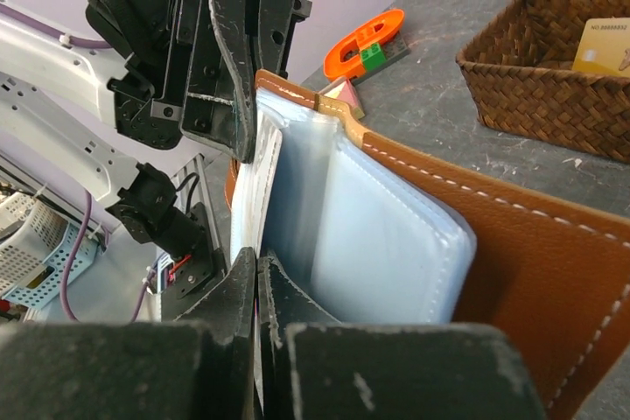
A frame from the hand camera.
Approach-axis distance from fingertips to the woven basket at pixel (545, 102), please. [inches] 6.4 in
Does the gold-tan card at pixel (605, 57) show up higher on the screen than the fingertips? yes
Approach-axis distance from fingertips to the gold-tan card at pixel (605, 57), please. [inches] 8.2 in
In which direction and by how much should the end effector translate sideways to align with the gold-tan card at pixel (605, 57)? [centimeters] right 28.0 cm
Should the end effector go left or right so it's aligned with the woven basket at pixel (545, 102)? right
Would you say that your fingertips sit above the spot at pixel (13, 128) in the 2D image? no
